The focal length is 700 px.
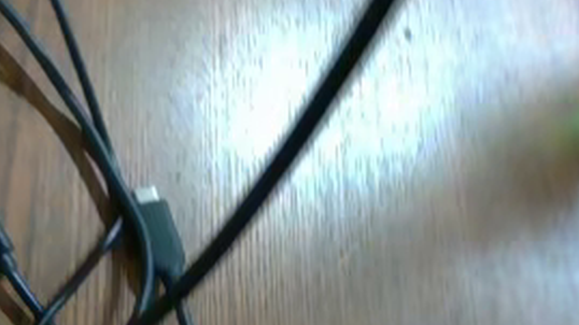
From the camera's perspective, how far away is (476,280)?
28.7 centimetres

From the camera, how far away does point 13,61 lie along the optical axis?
230 mm

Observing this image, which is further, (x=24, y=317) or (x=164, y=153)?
(x=164, y=153)

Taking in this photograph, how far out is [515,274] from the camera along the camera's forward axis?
0.298 meters

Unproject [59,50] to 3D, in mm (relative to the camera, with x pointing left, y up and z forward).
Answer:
(81, 39, 240)

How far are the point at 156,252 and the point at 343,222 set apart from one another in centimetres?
7.8

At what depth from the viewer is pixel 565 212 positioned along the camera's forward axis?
0.326 m

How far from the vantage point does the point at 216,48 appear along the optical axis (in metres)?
0.272

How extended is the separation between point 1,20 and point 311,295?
0.144 m

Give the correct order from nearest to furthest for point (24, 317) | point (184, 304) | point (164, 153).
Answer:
point (24, 317) < point (184, 304) < point (164, 153)

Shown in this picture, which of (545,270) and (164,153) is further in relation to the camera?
(545,270)

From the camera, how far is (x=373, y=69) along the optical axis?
306mm

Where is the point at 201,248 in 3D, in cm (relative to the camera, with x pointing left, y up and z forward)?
(3.0, -2.9, 23.5)

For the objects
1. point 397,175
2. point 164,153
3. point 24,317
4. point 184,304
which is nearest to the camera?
point 24,317

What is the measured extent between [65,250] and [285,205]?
0.083 meters

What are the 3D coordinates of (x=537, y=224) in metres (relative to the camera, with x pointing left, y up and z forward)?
(-0.106, -0.028, 0.315)

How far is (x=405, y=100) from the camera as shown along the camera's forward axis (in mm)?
308

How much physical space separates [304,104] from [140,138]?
70 mm

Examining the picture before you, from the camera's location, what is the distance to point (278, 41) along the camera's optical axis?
0.288 meters

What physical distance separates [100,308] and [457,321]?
0.457 feet

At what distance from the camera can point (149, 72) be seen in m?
0.254

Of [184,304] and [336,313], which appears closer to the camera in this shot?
[184,304]

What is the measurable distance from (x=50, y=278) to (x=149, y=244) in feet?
0.108
